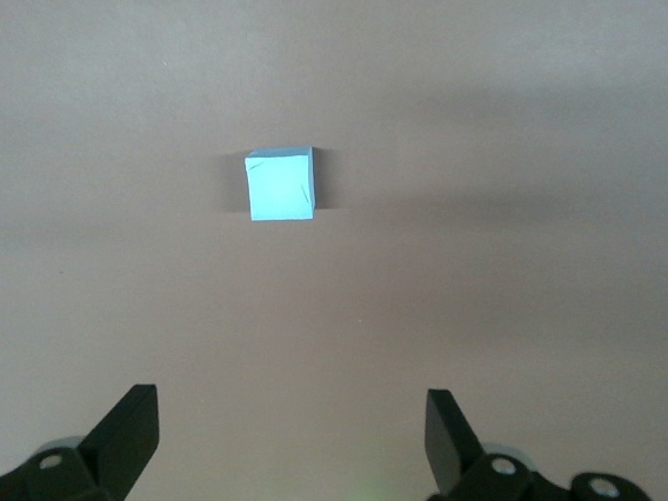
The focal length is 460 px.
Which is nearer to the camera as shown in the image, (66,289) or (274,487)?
(66,289)

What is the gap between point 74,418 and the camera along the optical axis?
1.925 ft

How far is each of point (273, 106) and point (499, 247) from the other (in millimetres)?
285

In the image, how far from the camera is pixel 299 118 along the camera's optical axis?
0.455 m

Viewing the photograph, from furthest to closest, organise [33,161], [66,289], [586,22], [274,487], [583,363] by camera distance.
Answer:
[274,487] → [583,363] → [66,289] → [33,161] → [586,22]

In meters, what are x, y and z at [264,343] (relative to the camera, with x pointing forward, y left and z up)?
(0.547, 0.084, -0.112)

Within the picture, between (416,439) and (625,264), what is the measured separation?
1.073 feet

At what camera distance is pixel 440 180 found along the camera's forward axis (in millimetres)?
478

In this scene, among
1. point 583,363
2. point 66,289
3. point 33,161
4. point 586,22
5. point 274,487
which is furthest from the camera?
point 274,487

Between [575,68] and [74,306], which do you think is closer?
[575,68]

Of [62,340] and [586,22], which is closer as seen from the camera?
[586,22]

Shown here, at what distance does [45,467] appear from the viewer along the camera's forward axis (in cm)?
10.4

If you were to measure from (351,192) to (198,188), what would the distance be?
163mm

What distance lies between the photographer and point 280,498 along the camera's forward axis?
2.082 ft

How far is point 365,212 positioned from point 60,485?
0.413 meters

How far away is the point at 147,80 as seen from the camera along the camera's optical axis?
441 millimetres

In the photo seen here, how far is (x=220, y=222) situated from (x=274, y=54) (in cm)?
18.2

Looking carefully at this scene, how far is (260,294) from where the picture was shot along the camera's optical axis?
20.62 inches

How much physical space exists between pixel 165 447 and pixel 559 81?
637 mm

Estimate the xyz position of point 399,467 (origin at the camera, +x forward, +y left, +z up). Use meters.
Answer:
(0.615, -0.087, -0.290)

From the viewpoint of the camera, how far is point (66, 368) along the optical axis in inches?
22.03

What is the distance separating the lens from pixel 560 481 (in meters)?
0.622

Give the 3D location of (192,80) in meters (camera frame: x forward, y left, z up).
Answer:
(0.441, 0.140, 0.168)
